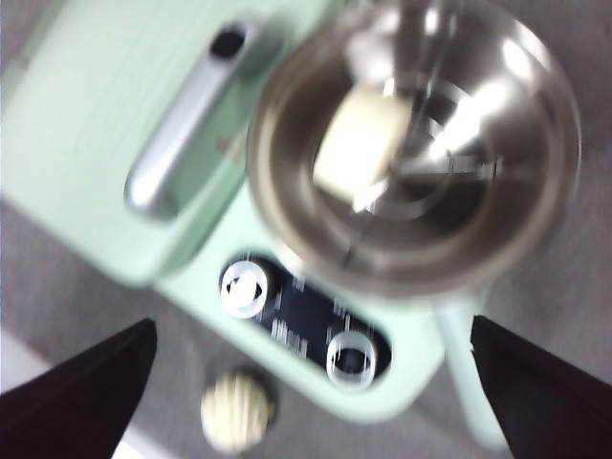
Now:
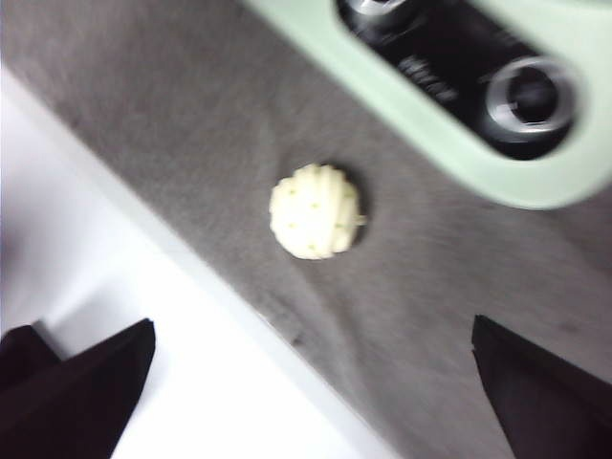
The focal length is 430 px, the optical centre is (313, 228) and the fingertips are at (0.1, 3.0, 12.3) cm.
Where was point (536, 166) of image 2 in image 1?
[359, 399]
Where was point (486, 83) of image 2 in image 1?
[326, 346]
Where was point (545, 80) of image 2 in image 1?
[357, 350]
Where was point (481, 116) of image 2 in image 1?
[326, 363]
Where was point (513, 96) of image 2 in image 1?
[339, 359]
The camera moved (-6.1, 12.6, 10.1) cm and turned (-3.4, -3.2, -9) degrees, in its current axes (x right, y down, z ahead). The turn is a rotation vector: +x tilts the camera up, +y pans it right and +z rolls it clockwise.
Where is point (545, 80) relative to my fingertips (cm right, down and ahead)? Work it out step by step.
Match in image 1: (357, 350)
Lens distortion: small
With the camera's turn undone = (357, 350) rotated by (3.4, 3.2, 9) degrees = (363, 331)
Shift in y = 331 - 80 = 251 px
Pixels from centre = 331 - 228 = 103 px
Depth = (focal length * move down - pixels from centre * move ahead) / shift = (430 * 12.6 - 103 * 10.1) / 251 = (5418 - 1040.3) / 251 = 4377.7 / 251 = 17.4 cm
Right of the camera = (x - centre x) * depth / focal length = (545 - 313) * 17.4 / 430 = 9.4 cm
Down from the camera = (y - centre y) * depth / focal length = (80 - 228) * 17.4 / 430 = -6.0 cm
Offset = (right, down, depth) - fingertips = (9.4, -6.0, 17.4) - (0.1, 3.0, 12.3) = (9.3, -9.0, 5.1) cm
Is that point where the fingertips would close? no
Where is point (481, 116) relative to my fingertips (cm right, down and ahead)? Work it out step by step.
Match in image 1: (326, 363)
Lens distortion: small
With the camera's turn undone = (326, 363) rotated by (3.4, 3.2, 9) degrees = (331, 338)
Shift in y = 338 - 116 = 222 px
Pixels from centre = 338 - 228 = 110 px
Depth = (focal length * move down - pixels from centre * move ahead) / shift = (430 * 12.6 - 110 * 10.1) / 222 = (5418 - 1111) / 222 = 4307 / 222 = 19.4 cm
Right of the camera = (x - centre x) * depth / focal length = (481 - 313) * 19.4 / 430 = 7.6 cm
Down from the camera = (y - centre y) * depth / focal length = (116 - 228) * 19.4 / 430 = -5.1 cm
Offset = (right, down, depth) - fingertips = (7.6, -5.1, 19.4) - (0.1, 3.0, 12.3) = (7.5, -8.1, 7.1) cm
Is that point where the fingertips would close? no
